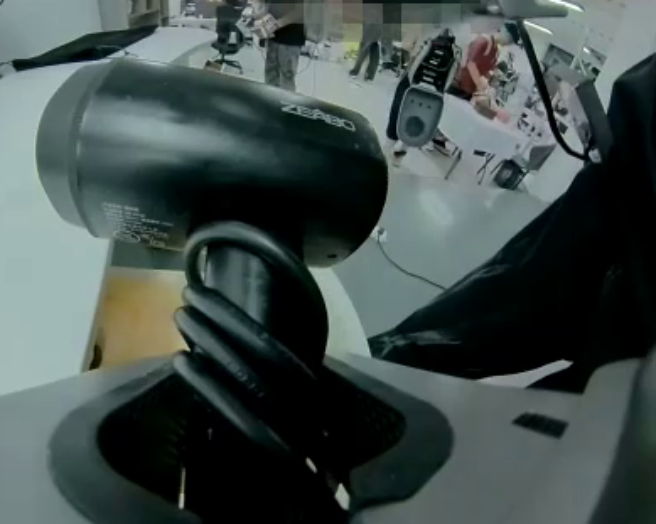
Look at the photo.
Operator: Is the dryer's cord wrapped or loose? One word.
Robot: Wrapped
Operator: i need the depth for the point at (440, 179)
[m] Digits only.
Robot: 1.68
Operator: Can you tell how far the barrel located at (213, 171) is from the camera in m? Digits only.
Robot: 0.08
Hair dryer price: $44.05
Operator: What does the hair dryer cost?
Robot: $44.05
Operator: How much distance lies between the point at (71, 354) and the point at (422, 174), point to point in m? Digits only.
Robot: 1.86
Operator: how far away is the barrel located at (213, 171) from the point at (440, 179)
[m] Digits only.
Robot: 1.87
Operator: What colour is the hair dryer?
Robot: Black
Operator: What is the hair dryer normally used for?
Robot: It is used to dry wet hair with blown air.
